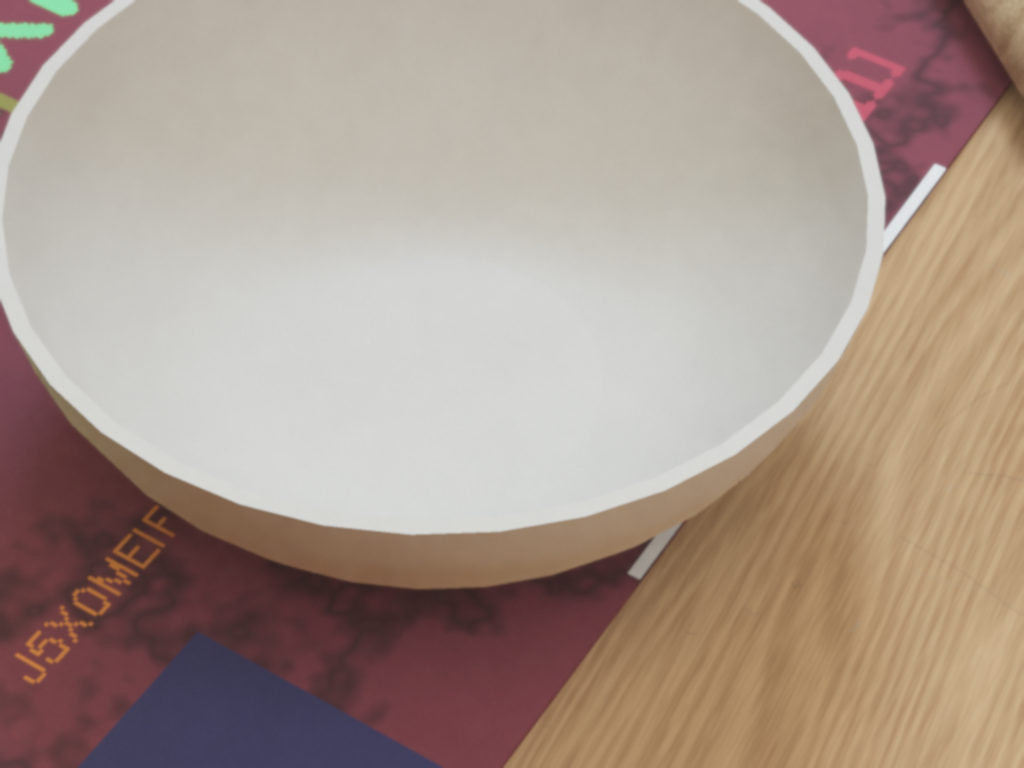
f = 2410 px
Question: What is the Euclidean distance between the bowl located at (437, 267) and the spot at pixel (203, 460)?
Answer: ~7.3 cm

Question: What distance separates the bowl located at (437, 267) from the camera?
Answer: ~49.4 cm

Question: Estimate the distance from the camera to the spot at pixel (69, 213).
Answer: ~45.8 cm

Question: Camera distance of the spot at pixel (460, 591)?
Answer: ~44.4 cm

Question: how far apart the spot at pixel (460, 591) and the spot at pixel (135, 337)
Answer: ~8.0 cm

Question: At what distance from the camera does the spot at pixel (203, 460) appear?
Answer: ~44.8 cm

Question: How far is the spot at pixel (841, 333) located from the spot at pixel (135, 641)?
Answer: ~13.8 cm

